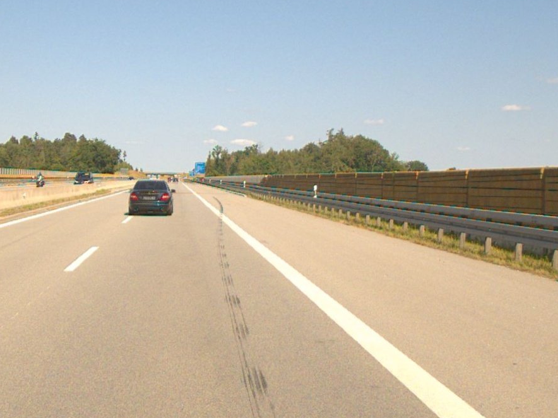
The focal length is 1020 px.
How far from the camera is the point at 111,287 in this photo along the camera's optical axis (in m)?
14.1

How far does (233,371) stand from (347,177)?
41.7 meters

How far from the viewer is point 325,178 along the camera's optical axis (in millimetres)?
57075

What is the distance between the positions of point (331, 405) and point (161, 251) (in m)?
14.3

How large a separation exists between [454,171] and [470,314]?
19.3 metres

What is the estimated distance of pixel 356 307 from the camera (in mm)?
12386

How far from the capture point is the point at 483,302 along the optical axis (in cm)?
1318

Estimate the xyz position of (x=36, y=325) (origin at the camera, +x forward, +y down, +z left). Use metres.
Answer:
(10.46, 1.15, 2.51)

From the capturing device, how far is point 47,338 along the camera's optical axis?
9.52m

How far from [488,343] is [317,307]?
9.35 feet

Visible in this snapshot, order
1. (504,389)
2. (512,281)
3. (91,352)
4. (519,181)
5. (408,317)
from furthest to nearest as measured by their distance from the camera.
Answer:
(519,181) > (512,281) > (408,317) > (91,352) > (504,389)

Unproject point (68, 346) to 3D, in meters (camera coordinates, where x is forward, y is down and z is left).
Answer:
(9.14, 1.18, 1.90)

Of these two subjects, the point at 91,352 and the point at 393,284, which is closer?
the point at 91,352

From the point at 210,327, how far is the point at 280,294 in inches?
130

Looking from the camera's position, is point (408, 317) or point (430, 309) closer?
point (408, 317)

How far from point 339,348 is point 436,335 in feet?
4.64

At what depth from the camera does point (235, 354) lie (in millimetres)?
8872

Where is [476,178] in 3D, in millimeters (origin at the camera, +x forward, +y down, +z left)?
(28576, -810, -5423)

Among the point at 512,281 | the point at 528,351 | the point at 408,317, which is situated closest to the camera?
the point at 528,351

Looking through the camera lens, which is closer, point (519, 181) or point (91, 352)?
point (91, 352)

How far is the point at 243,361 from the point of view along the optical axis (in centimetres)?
870

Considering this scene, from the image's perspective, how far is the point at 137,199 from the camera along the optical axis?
126ft

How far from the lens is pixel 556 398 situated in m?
7.43
